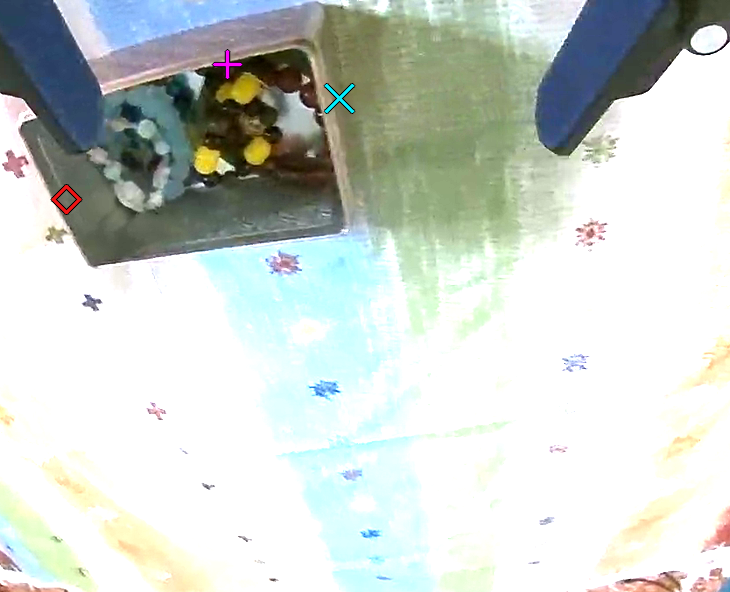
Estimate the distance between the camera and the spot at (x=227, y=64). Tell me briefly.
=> Maybe 241 mm.
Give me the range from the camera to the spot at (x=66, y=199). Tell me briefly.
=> I'd say 234 mm.
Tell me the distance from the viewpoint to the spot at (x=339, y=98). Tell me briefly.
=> That's 259 mm.
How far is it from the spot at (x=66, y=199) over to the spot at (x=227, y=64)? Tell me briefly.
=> My estimate is 105 mm.
